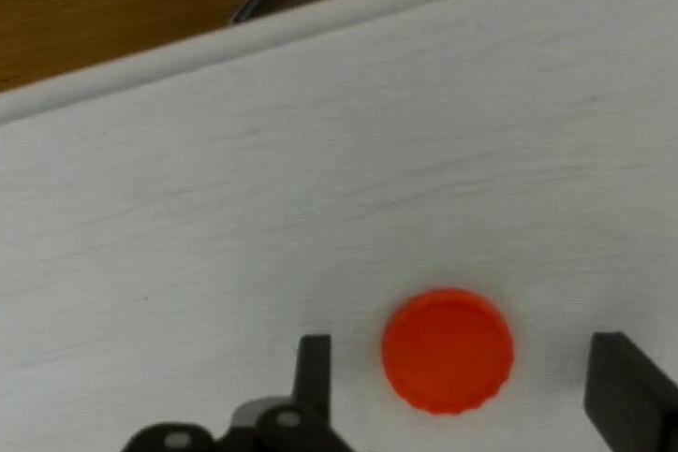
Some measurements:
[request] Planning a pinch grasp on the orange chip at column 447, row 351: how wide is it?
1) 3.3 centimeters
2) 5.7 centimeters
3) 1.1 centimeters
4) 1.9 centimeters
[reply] 1) 3.3 centimeters
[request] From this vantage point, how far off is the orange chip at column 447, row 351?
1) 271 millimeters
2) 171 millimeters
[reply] 2) 171 millimeters
